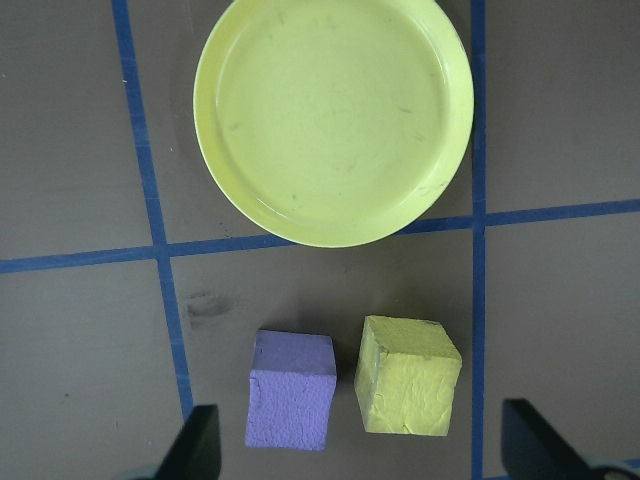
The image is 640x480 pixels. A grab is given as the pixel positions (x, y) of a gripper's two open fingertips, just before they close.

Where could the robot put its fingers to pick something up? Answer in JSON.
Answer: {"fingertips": [[237, 383], [341, 390]]}

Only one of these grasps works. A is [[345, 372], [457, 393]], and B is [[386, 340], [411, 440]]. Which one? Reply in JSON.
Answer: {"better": "A", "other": "finger_hits_object"}

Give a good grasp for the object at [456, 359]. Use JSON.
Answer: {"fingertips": [[343, 376], [458, 383]]}

